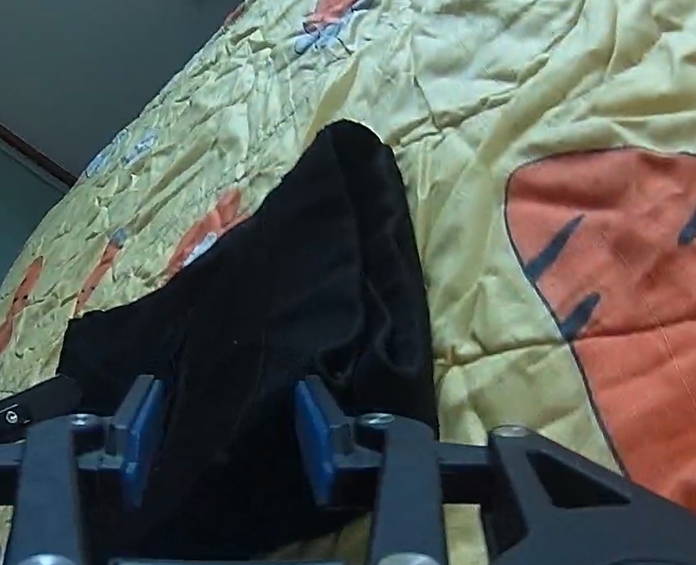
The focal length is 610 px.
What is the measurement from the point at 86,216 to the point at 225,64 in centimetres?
27.0

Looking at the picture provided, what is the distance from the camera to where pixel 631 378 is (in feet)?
0.484

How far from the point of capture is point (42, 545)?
0.058m

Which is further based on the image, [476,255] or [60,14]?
[60,14]

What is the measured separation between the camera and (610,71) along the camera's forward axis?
8.20 inches

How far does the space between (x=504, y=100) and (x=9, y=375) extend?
0.604 metres

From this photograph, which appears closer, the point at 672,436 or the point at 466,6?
the point at 672,436

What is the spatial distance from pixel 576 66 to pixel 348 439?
18.8 centimetres

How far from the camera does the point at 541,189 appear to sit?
0.209m

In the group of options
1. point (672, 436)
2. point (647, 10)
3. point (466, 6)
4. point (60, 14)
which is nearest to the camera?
point (672, 436)

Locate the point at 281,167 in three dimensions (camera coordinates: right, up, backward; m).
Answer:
(-0.041, 0.072, -0.377)

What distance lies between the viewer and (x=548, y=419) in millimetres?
159

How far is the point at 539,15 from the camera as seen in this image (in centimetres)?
25.4

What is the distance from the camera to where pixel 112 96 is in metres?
1.647

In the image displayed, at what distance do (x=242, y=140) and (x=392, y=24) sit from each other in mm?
152

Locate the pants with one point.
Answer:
(303, 273)

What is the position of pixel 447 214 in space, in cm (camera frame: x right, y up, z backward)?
(3.9, 2.6, -23.7)

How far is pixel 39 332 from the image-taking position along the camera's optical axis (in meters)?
0.602
